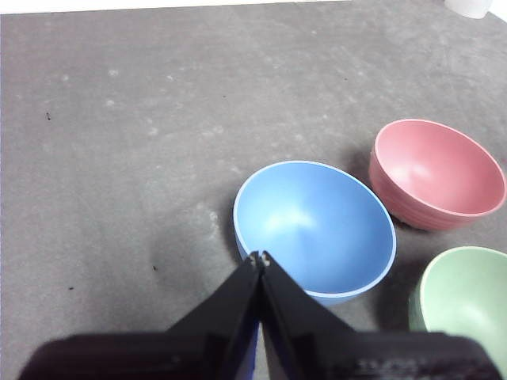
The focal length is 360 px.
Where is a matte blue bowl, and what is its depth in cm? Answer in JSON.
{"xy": [303, 211], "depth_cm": 40.1}
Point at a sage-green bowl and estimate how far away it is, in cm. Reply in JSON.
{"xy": [458, 298], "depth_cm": 37.5}
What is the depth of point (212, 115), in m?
0.523
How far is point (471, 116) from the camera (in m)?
0.617
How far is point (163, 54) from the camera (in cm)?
61.0
